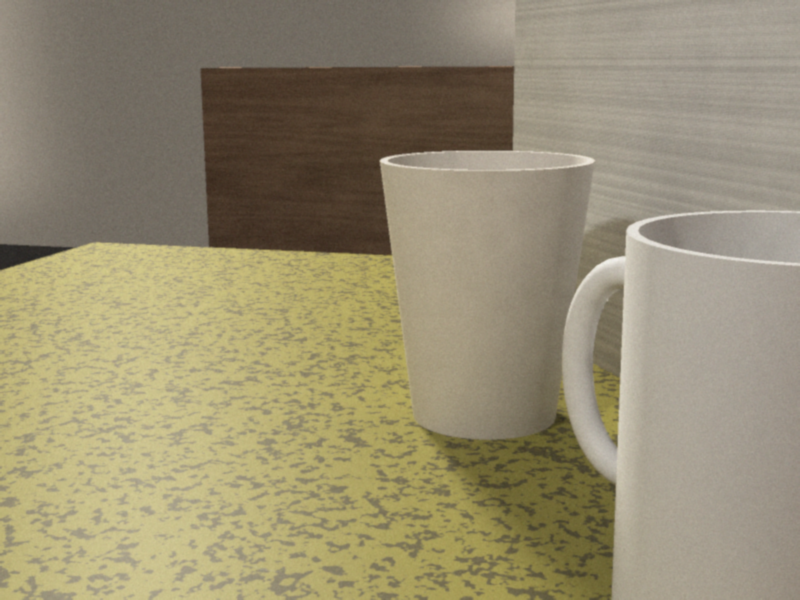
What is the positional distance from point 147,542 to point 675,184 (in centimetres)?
26.9

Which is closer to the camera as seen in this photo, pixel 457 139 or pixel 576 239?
pixel 576 239

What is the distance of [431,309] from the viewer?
1.418ft

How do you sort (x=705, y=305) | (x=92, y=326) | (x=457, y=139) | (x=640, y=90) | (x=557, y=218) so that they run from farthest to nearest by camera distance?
(x=457, y=139), (x=92, y=326), (x=640, y=90), (x=557, y=218), (x=705, y=305)

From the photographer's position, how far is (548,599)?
31.1cm

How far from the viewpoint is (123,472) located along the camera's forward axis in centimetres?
41.0

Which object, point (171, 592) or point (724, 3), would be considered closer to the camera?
point (171, 592)

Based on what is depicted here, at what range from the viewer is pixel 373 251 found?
1124 mm

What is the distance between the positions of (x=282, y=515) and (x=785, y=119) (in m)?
0.23

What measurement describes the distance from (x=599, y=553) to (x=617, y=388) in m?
0.18

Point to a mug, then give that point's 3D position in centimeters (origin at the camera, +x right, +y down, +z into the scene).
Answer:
(699, 405), at (7.2, 2.5, 25.7)

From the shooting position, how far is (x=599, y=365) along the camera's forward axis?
1.789 feet

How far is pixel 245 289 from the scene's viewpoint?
0.73m

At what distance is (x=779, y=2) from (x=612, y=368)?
0.667 ft

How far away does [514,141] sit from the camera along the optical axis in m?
0.62

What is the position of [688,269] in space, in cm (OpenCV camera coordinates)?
(6.9, -0.7, 25.4)

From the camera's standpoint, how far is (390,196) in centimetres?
43.6

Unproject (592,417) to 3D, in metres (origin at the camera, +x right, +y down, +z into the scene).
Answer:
(0.062, 0.038, 0.345)
